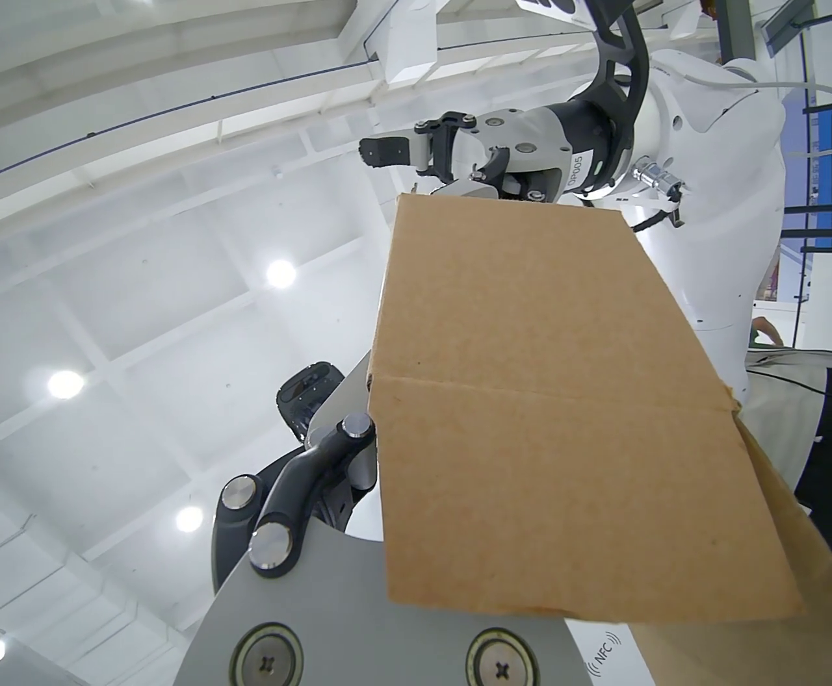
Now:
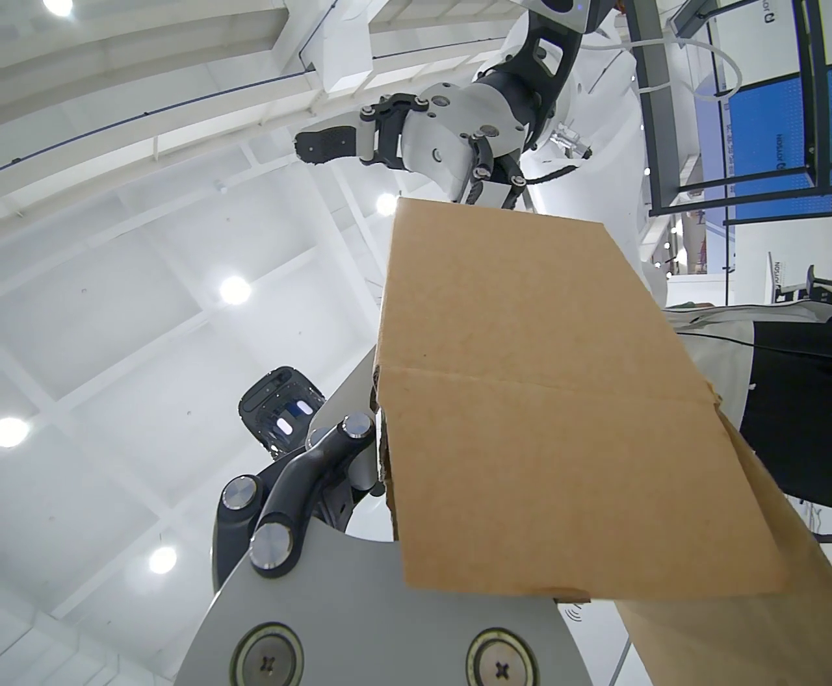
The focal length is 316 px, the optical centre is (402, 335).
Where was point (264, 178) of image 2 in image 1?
[319, 166]
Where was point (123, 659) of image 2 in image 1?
[141, 607]
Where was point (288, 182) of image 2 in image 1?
[342, 171]
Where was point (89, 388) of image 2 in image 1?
[141, 351]
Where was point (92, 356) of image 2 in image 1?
[147, 323]
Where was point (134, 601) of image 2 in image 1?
[159, 554]
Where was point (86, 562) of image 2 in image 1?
[120, 512]
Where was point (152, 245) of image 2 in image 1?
[210, 224]
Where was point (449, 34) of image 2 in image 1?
[517, 27]
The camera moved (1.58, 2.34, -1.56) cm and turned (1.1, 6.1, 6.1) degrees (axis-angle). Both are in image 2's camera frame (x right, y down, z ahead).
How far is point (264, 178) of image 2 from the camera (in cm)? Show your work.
Match in image 1: (319, 166)
Lens distortion: small
Without the rotation = (319, 166) rotated by (-1.1, -6.1, -6.1) degrees = (265, 179)
Shift in x = 265 - 264 = 1 px, too small to triangulate
Estimated depth ≈ 321.6 cm
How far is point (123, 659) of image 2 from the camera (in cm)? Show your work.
Match in image 1: (141, 607)
Lens distortion: too large to triangulate
Estimated depth ≈ 337.9 cm
